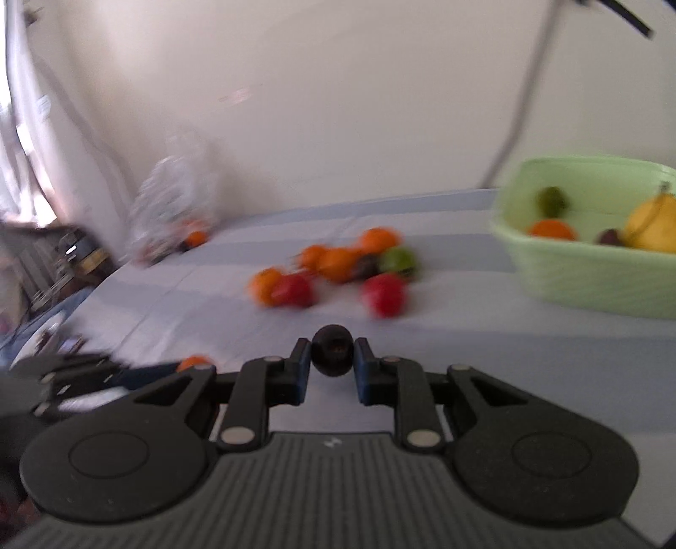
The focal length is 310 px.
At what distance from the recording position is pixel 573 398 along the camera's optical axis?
0.119 metres

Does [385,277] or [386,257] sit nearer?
[385,277]

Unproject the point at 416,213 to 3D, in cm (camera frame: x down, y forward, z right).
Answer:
(-7.2, 35.9, 10.0)

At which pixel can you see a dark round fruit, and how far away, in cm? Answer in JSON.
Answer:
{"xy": [331, 349], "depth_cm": 13.7}

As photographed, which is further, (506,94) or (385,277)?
(506,94)

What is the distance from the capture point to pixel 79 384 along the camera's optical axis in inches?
6.14

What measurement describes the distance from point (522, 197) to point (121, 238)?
3.054 ft

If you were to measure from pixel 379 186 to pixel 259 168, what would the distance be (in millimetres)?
216

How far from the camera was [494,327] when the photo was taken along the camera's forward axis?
0.181m

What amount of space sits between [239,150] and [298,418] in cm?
47.6

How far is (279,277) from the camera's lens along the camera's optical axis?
27.0 centimetres

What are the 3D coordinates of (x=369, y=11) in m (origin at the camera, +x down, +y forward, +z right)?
(-0.319, 0.282, 0.045)

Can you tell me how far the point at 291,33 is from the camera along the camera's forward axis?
338 mm

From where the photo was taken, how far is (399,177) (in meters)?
0.424

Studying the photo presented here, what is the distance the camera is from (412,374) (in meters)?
0.088

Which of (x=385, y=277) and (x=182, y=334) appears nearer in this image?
(x=385, y=277)

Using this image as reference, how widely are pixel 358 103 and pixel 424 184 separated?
0.472ft

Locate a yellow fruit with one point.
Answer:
(652, 223)

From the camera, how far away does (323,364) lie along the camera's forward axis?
0.138 metres
